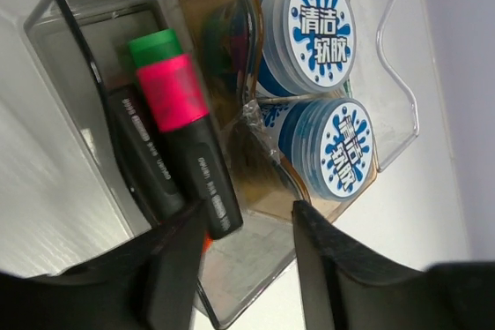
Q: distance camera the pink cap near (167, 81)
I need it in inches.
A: The pink cap near (167, 81) is at a depth of 6.5 in.
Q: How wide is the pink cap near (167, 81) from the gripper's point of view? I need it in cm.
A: Side to side, the width of the pink cap near (167, 81) is about 2.6 cm.
